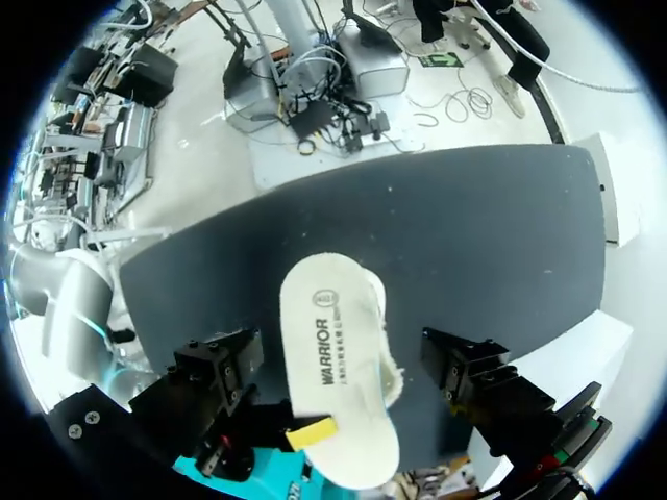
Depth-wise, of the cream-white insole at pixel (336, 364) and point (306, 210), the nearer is the cream-white insole at pixel (336, 364).
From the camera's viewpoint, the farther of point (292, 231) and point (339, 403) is point (292, 231).
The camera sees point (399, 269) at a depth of 0.27 meters.
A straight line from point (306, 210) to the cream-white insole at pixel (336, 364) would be 0.20 meters long.
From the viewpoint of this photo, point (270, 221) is 0.29 meters away.
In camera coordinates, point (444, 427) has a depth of 0.30 meters.
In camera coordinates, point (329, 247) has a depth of 0.28 meters.
